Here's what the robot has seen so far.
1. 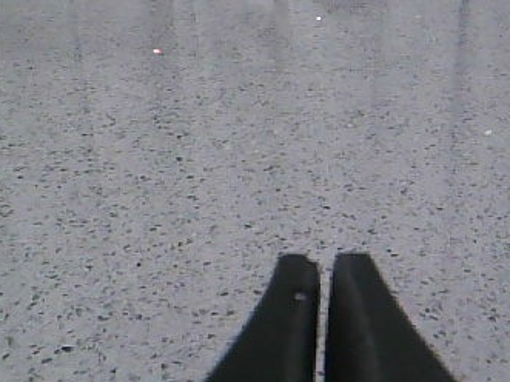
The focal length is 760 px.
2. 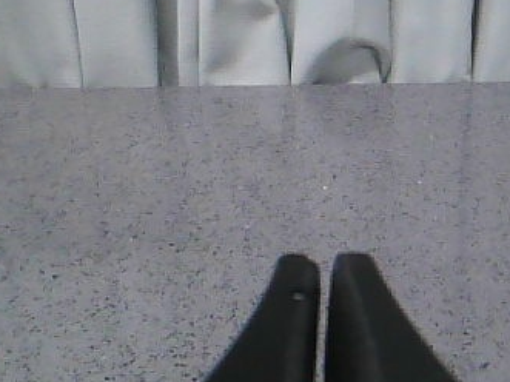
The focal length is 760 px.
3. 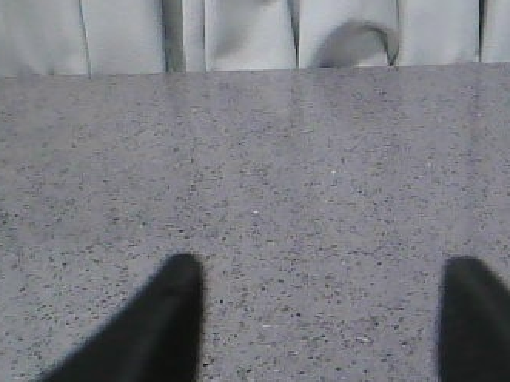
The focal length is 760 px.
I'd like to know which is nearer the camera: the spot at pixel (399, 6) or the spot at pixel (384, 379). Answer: spot at pixel (384, 379)
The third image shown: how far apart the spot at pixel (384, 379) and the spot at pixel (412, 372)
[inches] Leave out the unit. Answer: 0.6
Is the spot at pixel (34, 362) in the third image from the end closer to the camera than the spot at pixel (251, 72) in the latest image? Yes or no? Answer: Yes
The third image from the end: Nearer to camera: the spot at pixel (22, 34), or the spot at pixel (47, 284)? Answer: spot at pixel (47, 284)
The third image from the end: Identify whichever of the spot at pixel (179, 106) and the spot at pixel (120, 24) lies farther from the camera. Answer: spot at pixel (120, 24)
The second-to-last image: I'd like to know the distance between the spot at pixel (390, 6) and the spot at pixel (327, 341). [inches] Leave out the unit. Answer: 25.3
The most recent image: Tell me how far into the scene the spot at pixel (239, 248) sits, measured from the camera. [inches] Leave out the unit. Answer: 19.3
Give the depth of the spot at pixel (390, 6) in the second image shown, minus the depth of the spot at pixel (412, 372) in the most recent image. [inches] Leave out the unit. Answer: 12.5
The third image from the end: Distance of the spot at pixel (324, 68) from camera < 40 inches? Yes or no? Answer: Yes
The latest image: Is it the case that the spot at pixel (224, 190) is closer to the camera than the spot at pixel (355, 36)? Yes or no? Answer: Yes
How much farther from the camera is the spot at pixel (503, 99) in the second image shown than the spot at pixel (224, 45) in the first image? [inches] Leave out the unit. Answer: 8.3
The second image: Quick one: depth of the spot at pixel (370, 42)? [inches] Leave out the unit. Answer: 27.8
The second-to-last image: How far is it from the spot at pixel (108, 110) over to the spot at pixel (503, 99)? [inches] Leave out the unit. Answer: 14.3
